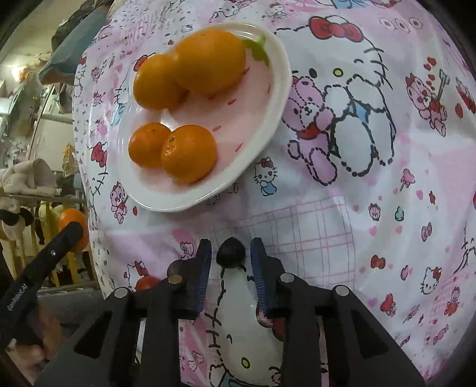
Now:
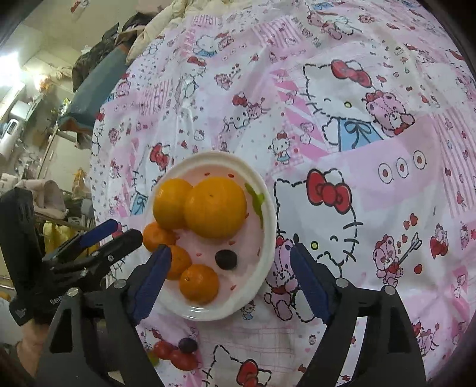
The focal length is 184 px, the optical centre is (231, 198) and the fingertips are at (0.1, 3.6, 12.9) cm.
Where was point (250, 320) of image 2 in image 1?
[274, 195]
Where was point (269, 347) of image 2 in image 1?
[312, 238]
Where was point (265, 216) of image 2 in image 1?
[270, 51]
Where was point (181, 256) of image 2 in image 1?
[158, 127]
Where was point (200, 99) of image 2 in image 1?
[187, 7]
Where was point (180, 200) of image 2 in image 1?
[164, 73]
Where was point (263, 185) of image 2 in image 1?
[262, 29]
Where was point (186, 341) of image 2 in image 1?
[177, 266]
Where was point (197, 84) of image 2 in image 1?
[183, 0]
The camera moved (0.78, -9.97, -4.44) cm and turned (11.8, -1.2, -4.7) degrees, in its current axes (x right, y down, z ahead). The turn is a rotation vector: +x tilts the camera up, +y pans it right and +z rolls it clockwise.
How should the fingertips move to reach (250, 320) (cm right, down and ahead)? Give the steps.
Same point in image 1: (274, 195)
Lens distortion: too large to triangulate
Depth by eye ≈ 15.5 cm
Right of the camera ≈ 2.0 cm
Down from the camera ≈ 12.2 cm
Offset = (right, down, depth) - fingertips = (2.0, 12.2, 15.5) - (0.1, 3.6, 12.9) = (1.9, 8.6, 2.6) cm
Between the fingers? no
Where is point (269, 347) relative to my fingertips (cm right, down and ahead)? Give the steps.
Same point in image 1: (312, 238)
Lens distortion: too large to triangulate
Depth by eye ≈ 13.5 cm
Right of the camera ≈ 3.8 cm
Down from the camera ≈ 14.8 cm
Offset = (right, down, depth) - fingertips = (3.8, 14.8, 13.5) - (0.1, 3.6, 12.9) = (3.7, 11.2, 0.6) cm
Between the fingers? no
